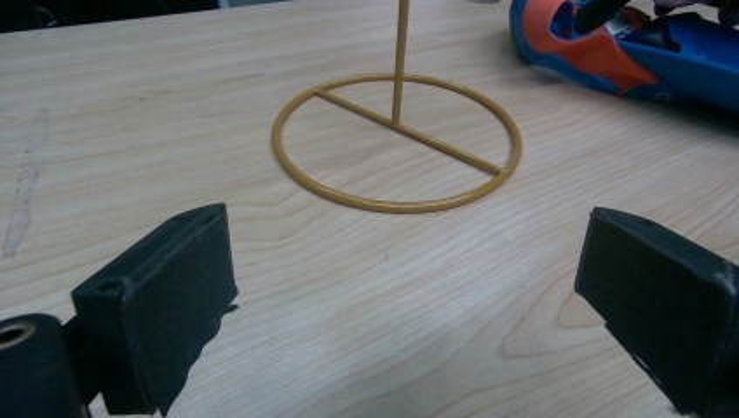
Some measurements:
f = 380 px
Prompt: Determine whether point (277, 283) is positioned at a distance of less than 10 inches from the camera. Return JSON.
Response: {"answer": true}

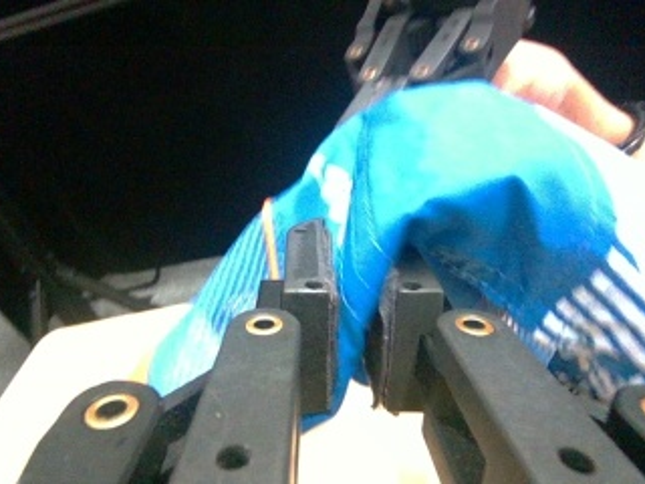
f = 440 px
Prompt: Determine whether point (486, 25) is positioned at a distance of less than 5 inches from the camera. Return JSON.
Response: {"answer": false}

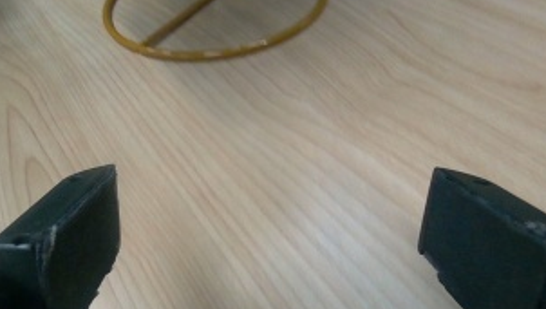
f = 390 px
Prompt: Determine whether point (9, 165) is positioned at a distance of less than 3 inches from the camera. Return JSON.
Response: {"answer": false}

